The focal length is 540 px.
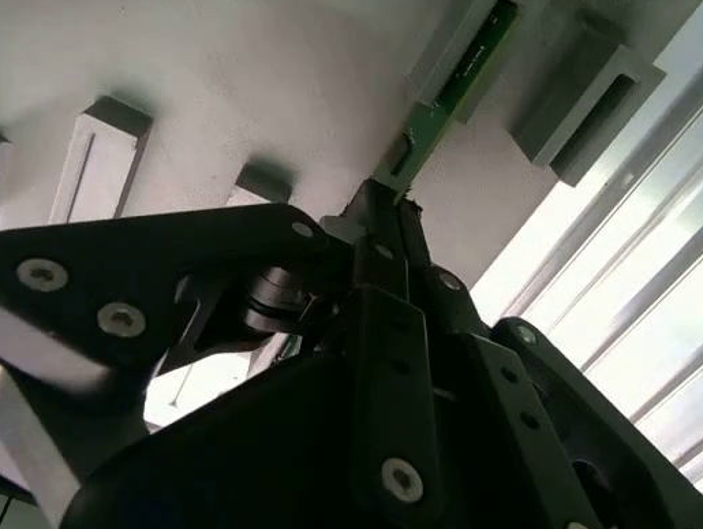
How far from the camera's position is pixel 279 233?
0.108 metres

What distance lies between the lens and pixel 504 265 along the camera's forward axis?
0.197 m

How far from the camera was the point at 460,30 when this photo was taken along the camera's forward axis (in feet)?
0.417

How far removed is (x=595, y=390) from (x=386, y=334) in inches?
1.99

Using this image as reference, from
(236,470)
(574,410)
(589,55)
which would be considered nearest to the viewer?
(236,470)

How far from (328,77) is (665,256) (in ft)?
0.446

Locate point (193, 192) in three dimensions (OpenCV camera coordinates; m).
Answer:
(-0.051, -0.023, 0.172)

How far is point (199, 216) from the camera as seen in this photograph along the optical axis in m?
0.100

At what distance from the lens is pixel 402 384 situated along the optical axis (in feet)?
0.261

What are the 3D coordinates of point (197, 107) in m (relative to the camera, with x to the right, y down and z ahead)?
(-0.046, -0.047, 0.158)

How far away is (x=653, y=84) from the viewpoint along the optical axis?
13.2 centimetres

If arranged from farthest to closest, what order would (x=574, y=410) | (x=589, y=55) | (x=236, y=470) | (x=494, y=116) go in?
(x=494, y=116) > (x=589, y=55) > (x=574, y=410) > (x=236, y=470)

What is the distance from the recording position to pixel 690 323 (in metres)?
0.210

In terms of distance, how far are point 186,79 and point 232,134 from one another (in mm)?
20

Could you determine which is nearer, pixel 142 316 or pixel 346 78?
pixel 142 316

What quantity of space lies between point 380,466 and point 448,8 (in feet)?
0.405

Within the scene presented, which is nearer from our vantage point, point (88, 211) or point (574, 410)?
point (574, 410)

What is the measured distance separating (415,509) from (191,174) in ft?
0.441

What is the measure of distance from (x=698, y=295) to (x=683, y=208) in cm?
4.0

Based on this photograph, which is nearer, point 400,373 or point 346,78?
point 400,373

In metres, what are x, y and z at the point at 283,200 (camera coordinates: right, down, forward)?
(-0.021, -0.020, 0.169)

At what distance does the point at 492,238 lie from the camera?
182 millimetres

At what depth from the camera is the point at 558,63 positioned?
5.90 inches
